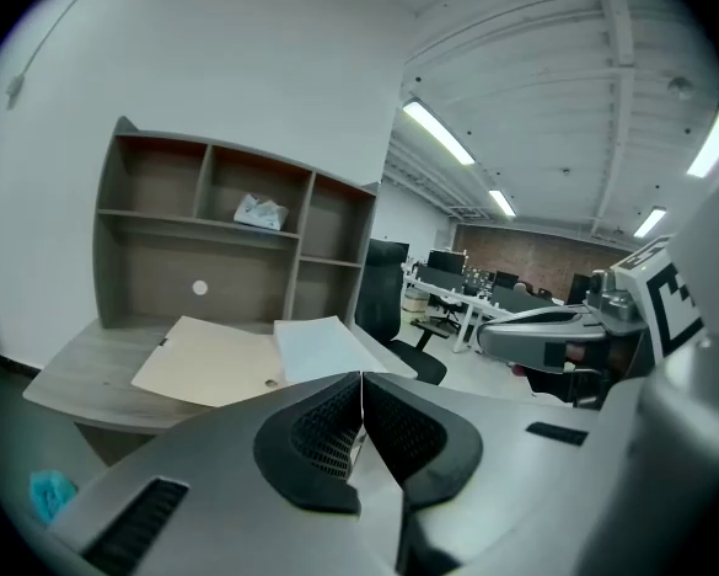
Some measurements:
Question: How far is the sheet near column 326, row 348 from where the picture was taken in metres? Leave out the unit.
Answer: 0.542

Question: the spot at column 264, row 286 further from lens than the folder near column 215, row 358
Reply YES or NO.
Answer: YES

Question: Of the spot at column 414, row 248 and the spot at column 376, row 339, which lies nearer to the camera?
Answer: spot at column 376, row 339

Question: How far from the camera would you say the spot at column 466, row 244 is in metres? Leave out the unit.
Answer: 4.820

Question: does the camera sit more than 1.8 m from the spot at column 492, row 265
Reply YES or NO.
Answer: YES

